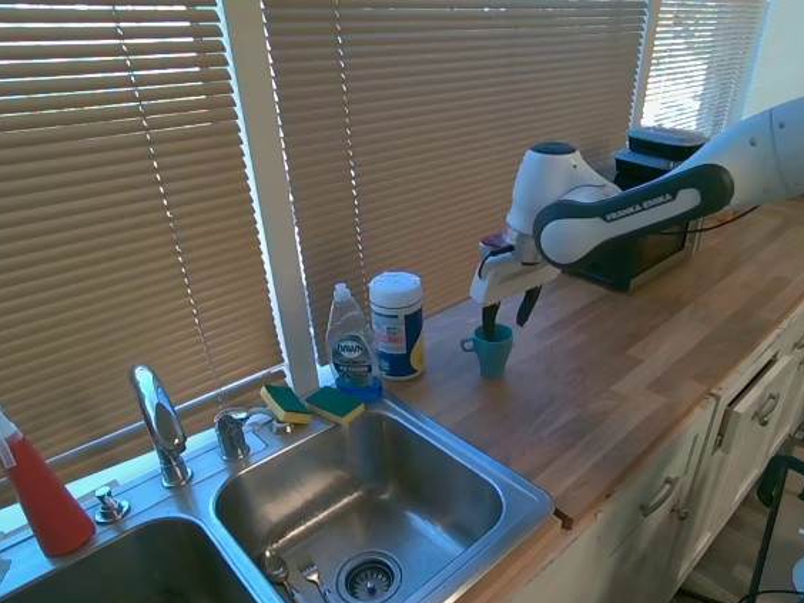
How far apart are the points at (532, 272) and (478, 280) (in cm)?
11.2
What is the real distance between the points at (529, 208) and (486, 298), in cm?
16.0
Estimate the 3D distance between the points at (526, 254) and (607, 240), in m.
0.185
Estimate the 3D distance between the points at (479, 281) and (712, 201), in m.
0.366
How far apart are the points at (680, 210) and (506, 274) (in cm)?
30.9
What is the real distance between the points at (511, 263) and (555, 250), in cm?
15.0
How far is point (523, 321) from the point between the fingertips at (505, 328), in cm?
4.1
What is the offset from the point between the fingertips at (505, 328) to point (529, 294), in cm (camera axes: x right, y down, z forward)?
4.2, -6.2, -2.2
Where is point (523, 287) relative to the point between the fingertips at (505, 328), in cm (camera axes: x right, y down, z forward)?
2.4, -7.0, -7.6
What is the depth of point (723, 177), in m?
0.680
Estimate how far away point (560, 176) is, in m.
0.844
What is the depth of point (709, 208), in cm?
69.4
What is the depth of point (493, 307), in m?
0.987
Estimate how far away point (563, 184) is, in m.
0.853
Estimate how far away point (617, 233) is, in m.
0.749
